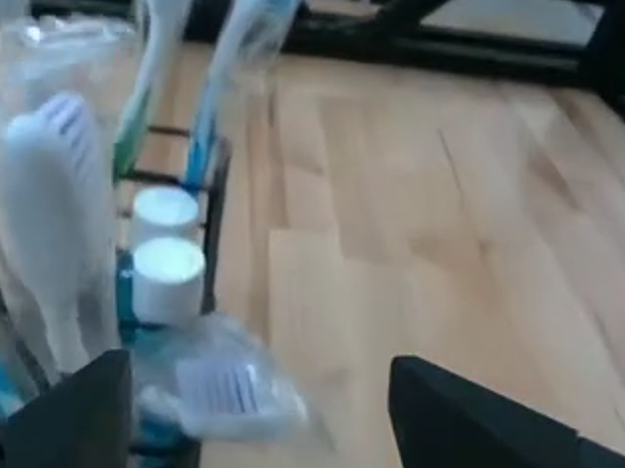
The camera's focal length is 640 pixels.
lens-to-point (x=554, y=248) distance: 18.2 in
deeper of point (x=387, y=330) and point (x=354, y=74): Point (x=354, y=74)
true distance point (x=387, y=258) to point (x=354, y=74): 11.3 in
depth at point (x=195, y=181): 9.3 in
estimated depth of point (x=387, y=258): 16.3 in
